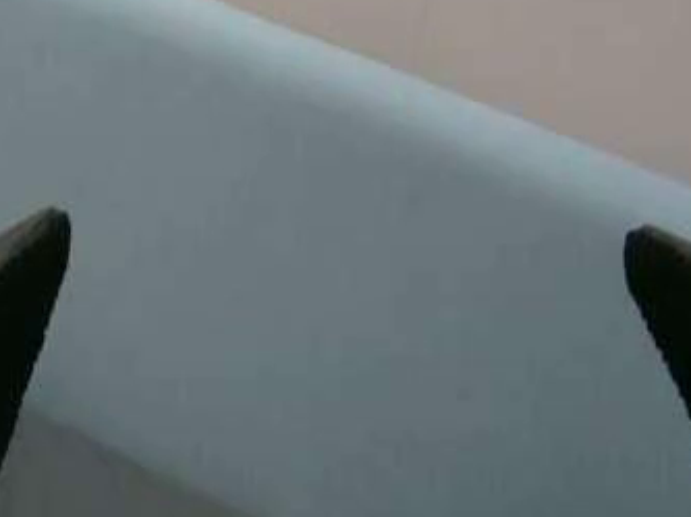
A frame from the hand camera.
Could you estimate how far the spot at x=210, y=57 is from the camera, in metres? 0.390 metres
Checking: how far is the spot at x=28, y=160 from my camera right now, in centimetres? 43.0 centimetres
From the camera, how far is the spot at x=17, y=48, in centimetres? 40.5 centimetres
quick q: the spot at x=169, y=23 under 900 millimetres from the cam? yes
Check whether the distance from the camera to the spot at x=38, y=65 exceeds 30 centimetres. yes
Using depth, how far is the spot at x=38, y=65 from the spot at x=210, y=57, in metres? 0.115 metres
